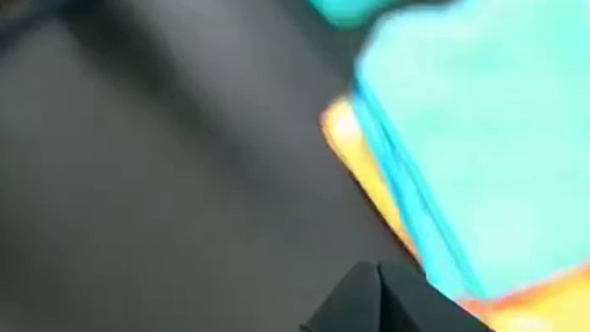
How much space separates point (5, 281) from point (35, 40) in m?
0.264

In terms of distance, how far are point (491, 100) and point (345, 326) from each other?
0.252 m

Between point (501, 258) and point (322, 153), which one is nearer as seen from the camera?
point (501, 258)

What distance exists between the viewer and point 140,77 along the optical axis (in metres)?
0.469

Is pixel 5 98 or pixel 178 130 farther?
pixel 5 98

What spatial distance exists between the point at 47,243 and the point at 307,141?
20.8 cm

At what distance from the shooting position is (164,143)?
418 millimetres

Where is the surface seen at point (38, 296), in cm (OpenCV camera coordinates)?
(-17.9, 9.1, 37.9)

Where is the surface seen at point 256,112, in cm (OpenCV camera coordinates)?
(-2.8, -4.0, 40.6)

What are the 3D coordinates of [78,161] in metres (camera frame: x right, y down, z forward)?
(-0.173, -0.003, 0.438)

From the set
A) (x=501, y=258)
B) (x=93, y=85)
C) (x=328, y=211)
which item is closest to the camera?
(x=501, y=258)

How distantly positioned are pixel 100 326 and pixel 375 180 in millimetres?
202

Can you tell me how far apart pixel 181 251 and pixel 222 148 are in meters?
0.082

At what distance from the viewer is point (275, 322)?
1.025 ft

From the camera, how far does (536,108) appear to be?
28.4 centimetres

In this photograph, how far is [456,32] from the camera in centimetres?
32.7

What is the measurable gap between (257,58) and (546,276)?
278 mm

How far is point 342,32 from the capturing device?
420 mm

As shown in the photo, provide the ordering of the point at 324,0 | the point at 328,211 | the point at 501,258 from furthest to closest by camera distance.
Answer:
the point at 324,0 → the point at 328,211 → the point at 501,258

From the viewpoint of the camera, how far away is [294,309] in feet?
1.026

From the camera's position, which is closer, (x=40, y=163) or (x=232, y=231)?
(x=232, y=231)

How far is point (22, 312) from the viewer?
14.80 inches

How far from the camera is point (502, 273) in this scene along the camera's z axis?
0.808ft
